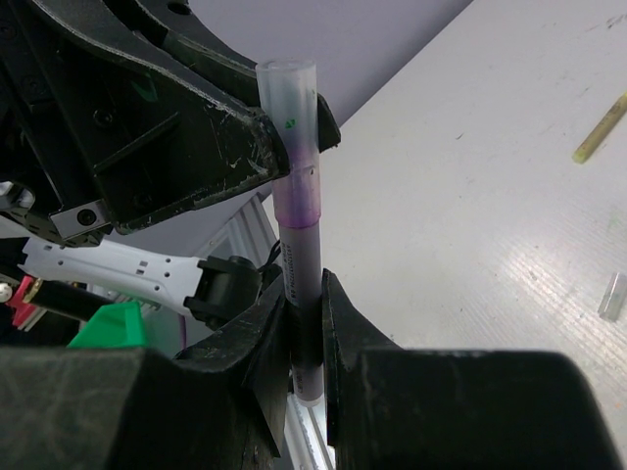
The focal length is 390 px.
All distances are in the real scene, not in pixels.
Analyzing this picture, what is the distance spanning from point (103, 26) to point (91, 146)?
1.45 inches

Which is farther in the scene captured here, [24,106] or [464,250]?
[464,250]

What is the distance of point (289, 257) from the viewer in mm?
107

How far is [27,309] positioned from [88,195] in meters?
1.333

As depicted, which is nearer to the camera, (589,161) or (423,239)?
(589,161)

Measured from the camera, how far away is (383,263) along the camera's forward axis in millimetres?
496

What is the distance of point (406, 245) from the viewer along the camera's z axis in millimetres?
488

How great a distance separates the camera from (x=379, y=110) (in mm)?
654

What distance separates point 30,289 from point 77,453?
0.950 m

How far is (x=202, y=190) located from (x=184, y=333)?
635mm

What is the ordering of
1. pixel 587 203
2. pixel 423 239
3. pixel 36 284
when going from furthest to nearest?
pixel 36 284
pixel 423 239
pixel 587 203

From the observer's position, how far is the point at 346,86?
68.3 cm

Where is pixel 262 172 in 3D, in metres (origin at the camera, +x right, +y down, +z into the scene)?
(-0.014, -0.014, 0.089)

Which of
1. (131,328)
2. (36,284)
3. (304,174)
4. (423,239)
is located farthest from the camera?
(36,284)

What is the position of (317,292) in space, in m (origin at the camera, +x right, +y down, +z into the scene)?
(-0.001, 0.018, 0.115)

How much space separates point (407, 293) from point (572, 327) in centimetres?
17.0

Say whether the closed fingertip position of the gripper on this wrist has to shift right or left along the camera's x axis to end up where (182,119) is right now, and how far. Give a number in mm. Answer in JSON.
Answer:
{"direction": "left", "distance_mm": 32}

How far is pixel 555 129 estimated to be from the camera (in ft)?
1.430

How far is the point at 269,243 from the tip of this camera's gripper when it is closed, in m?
0.512

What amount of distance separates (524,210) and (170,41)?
1.315 feet

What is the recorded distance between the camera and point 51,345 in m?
1.157

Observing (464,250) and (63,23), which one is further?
(464,250)

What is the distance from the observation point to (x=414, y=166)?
54.3 cm

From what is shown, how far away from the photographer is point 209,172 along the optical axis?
0.106 meters

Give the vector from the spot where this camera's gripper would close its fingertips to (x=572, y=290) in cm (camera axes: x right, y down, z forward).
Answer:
(23.6, 3.4, 20.0)

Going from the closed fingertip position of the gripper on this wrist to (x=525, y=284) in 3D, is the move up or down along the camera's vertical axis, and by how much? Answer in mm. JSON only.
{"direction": "down", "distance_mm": 32}

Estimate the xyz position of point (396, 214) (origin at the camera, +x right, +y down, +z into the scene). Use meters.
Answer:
(0.102, -0.024, 0.522)
